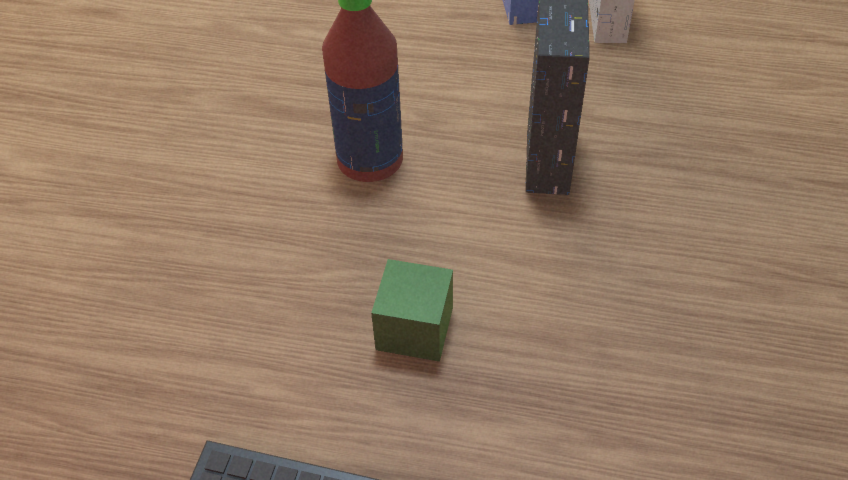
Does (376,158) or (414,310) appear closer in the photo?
(414,310)

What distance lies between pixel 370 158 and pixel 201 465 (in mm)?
341

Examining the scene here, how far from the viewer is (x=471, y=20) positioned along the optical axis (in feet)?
3.698

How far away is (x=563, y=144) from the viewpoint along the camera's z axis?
896mm

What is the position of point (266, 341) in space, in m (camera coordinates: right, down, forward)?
(-0.141, 0.091, 0.850)

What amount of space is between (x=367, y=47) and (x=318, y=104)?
0.681 feet

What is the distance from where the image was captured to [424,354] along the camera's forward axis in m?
0.829

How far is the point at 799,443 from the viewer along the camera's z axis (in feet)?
2.550

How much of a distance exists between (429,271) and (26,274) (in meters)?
0.390

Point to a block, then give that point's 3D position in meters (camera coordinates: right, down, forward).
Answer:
[413,309], at (-0.009, 0.058, 0.798)

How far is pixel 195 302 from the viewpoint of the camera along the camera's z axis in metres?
0.879

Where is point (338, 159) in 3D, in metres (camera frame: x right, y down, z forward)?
(-0.087, -0.082, 0.969)

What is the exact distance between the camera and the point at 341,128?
0.920 m

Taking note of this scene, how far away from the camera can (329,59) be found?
86.1cm

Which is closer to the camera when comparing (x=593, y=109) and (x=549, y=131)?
(x=549, y=131)

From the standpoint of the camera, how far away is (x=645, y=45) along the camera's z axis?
3.583 ft

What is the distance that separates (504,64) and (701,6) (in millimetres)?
259
